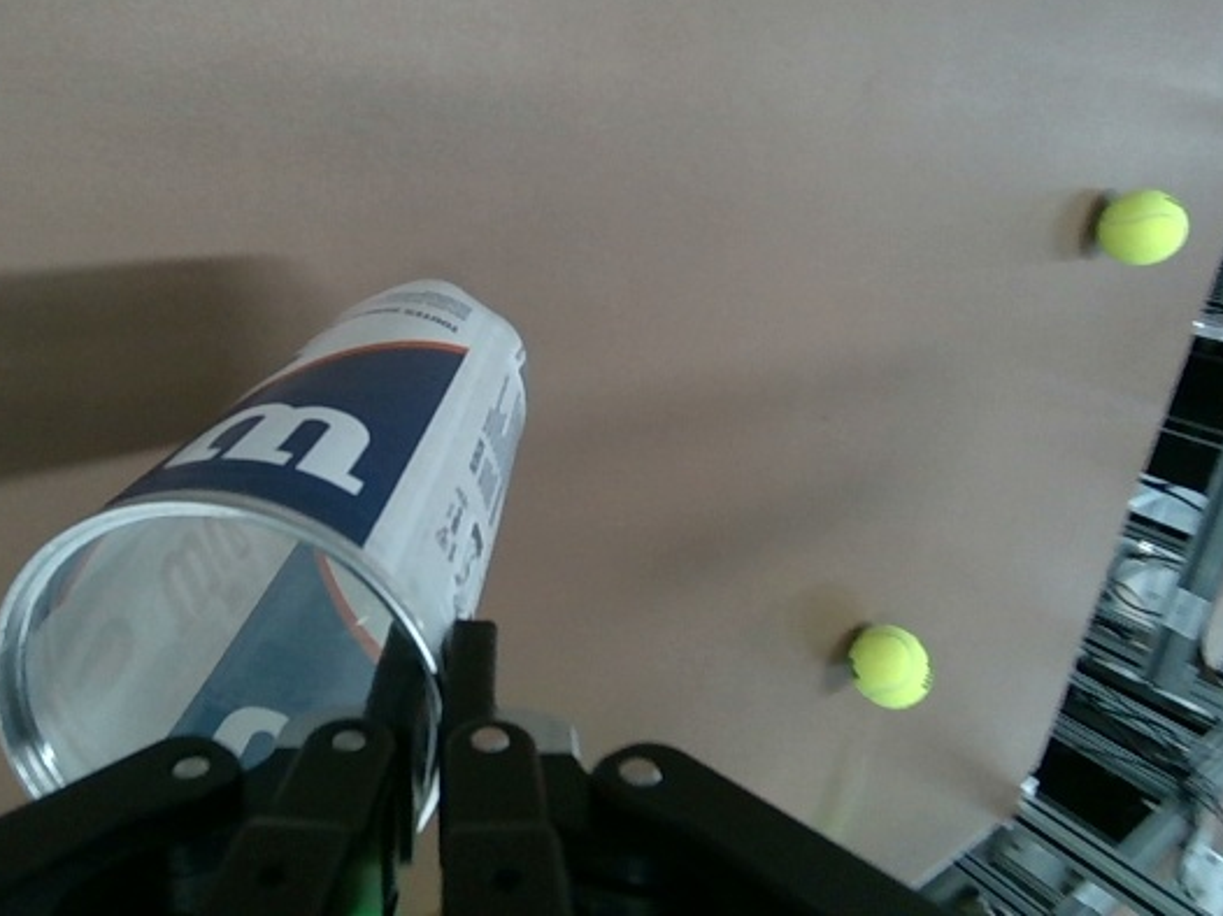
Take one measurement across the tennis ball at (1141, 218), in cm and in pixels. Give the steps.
Real span ≈ 6.4 cm
Opposite edges: (1141, 191), (1141, 263)
Span in pixels = 263 - 191 = 72 px
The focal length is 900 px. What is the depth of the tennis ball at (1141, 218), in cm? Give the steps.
Distance = focal length × real span / span in pixels = 900 × 6.4 / 72 = 80.0 cm
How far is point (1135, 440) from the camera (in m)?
1.089
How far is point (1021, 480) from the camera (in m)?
0.913
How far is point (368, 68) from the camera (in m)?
0.372
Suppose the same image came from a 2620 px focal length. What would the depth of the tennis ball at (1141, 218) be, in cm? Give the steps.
Distance = focal length × real span / span in pixels = 2620 × 6.4 / 72 = 232.9 cm
